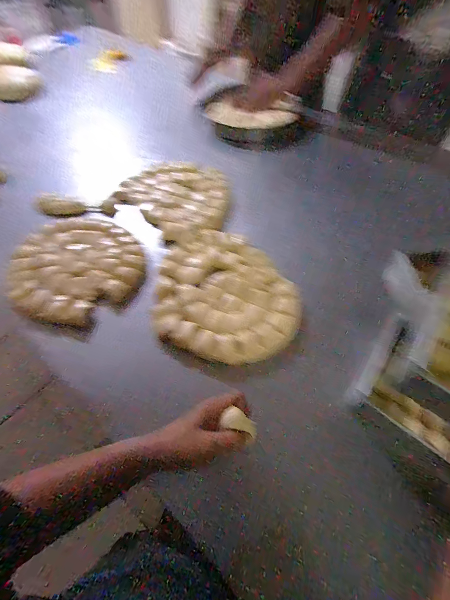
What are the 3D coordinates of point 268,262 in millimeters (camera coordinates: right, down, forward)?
(91, -79, 567)

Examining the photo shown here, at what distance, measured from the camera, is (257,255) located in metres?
0.565

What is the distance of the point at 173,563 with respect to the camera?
248 millimetres

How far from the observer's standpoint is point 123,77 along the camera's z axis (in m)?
1.298

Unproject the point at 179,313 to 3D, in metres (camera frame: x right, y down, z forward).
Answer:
(-0.086, 0.025, 0.506)

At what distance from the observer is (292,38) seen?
0.857 m

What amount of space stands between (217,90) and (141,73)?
48.3cm

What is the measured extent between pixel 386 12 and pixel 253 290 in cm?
91.7

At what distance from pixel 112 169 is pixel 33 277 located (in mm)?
1270

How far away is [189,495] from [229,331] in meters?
0.252

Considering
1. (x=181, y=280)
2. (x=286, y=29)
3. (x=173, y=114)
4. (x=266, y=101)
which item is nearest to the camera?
(x=181, y=280)

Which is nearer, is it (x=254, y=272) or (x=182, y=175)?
(x=254, y=272)

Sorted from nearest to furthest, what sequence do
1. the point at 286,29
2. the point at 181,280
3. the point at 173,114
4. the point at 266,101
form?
the point at 181,280
the point at 286,29
the point at 266,101
the point at 173,114

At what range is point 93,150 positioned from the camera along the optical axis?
1.479 m

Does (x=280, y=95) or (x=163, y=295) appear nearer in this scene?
(x=163, y=295)

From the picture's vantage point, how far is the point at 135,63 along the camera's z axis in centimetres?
126.5

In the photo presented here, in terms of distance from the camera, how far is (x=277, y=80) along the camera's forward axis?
36.76 inches

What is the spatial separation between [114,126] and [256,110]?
2.786 ft

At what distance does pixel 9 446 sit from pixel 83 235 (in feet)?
1.384

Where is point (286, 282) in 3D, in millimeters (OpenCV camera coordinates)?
(120, -34, 529)

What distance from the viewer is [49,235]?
2.040ft

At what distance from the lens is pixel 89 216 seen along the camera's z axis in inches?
26.68

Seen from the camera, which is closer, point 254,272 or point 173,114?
point 254,272
